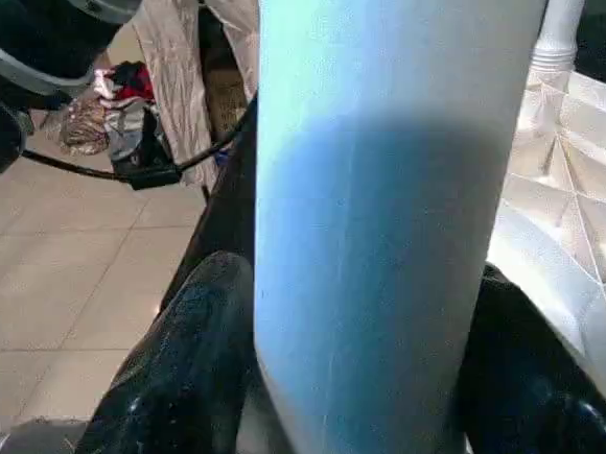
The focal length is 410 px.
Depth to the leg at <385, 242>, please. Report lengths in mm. about 61 mm
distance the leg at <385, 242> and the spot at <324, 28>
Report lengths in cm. about 3.1 cm
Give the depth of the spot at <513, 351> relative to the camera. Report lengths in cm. about 6.7 cm
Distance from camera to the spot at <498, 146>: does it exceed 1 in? yes
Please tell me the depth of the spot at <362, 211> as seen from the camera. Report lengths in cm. about 6.0 cm
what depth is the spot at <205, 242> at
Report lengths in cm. about 31.9 cm
